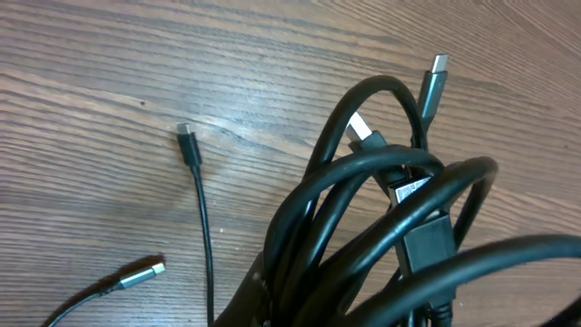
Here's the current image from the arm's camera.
The silver-tipped plug at <141, 274> lies at roughly 204 mm from the camera.
Comparing pixel <404, 28> with the small dark plug at <186, 136>, the nearer to the camera is the small dark plug at <186, 136>.
In camera coordinates, pixel <14, 131> has a depth of 182 mm.
Between pixel <356, 250> and pixel <83, 144>, the one lying at greater depth is pixel <83, 144>.
